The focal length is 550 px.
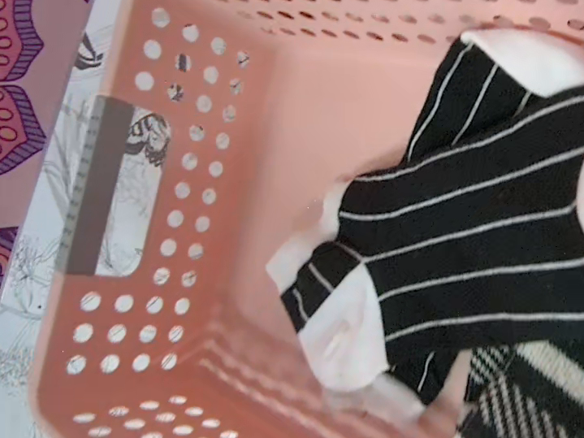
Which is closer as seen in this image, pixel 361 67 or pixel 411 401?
pixel 411 401

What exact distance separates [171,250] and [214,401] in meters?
0.079

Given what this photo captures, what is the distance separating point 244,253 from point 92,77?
22.8 centimetres

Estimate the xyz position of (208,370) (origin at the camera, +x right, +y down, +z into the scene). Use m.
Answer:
(-0.044, 0.082, 0.338)

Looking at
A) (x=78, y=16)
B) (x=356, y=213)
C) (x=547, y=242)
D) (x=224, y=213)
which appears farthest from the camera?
(x=78, y=16)

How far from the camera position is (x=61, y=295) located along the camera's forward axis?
29.3 centimetres

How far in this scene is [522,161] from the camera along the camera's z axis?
0.187 metres

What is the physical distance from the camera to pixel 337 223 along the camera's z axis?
0.268m

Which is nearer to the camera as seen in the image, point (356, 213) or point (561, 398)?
point (561, 398)

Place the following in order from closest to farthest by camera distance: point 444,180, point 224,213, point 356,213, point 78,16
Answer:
point 444,180 < point 356,213 < point 224,213 < point 78,16

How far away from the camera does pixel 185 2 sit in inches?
11.75

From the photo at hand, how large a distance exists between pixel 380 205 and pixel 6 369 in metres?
0.389

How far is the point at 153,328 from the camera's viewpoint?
1.059 ft

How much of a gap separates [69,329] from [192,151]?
0.099 metres

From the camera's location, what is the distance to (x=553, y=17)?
0.177 meters

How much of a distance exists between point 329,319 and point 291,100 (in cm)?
12.7

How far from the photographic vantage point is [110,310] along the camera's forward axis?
1.008ft

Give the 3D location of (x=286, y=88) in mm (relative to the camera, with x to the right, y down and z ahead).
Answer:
(0, -69, 329)

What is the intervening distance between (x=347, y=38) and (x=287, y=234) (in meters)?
0.101

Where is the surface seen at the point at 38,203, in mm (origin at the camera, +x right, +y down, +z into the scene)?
(-191, -10, 515)

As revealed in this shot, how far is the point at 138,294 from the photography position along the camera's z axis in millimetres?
315

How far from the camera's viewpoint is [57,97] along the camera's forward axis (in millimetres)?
606
